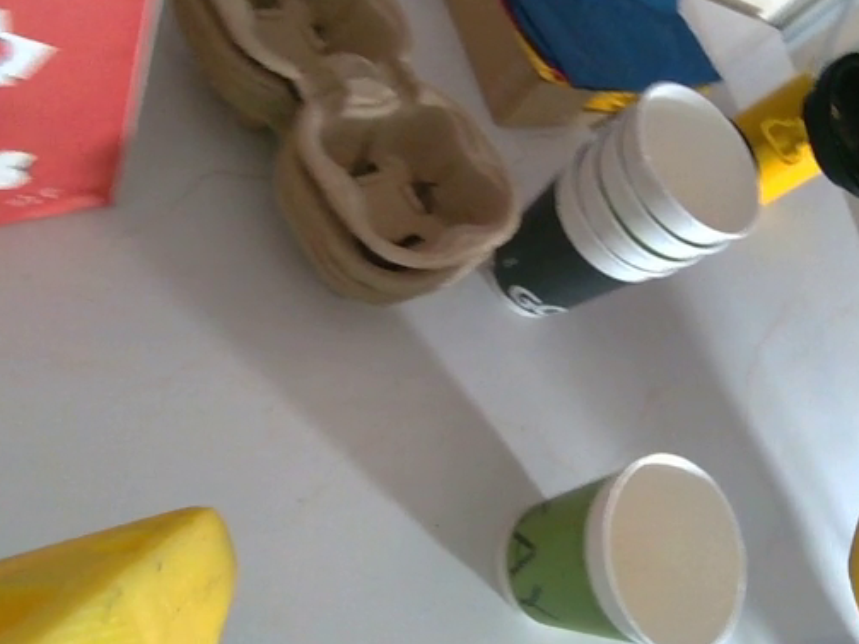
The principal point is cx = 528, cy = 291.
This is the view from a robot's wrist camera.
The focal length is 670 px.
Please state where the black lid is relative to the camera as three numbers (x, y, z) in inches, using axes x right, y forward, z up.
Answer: (8.0, 16.3, 4.2)
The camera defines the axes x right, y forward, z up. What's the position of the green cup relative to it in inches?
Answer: (1.9, 12.1, -4.8)
